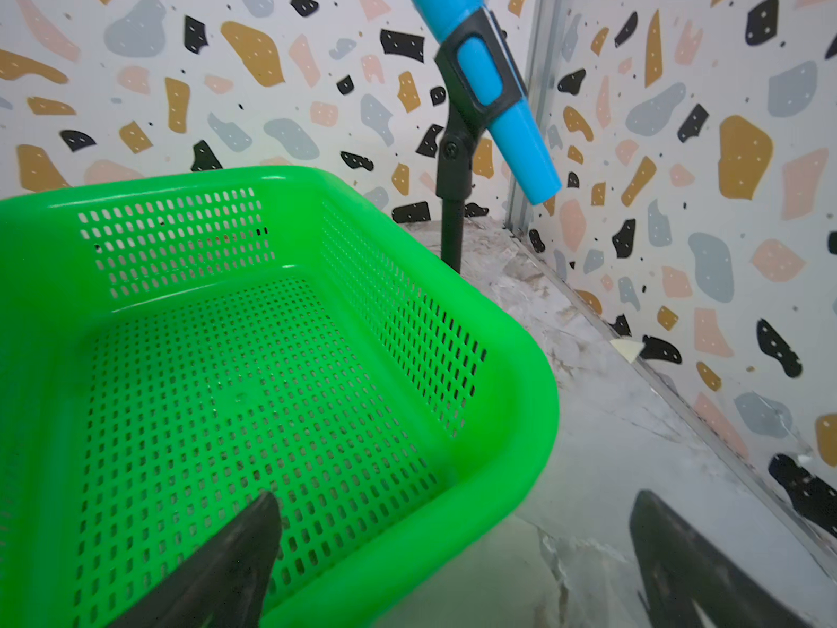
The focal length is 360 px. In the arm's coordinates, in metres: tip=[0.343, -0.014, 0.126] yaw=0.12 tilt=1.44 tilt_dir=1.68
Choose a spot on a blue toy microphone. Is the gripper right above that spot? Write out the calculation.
Blue toy microphone: at (500, 101)
Where the gripper would land: (447, 566)
Gap right in the picture ~ 0.022 m
Gap up in the picture ~ 0.170 m
Picture right, in the arm's axes = (cos(yaw), sin(yaw)) = (cos(0.12), sin(0.12)) = (0.993, 0.120)
Picture up, in the arm's axes = (-sin(yaw), cos(yaw)) = (-0.120, 0.993)
Move = gap right * picture right + gap up * picture up = 0.022 * (0.993, 0.120) + 0.170 * (-0.120, 0.993) = (0.001, 0.171) m
New position = tip + move = (0.343, -0.014) + (0.001, 0.171) = (0.344, 0.157) m
Distance to move = sqrt(0.001**2 + 0.171**2) = 0.171 m
Lined up (within 0.02 m)? 0.171 >= 0.02, so no
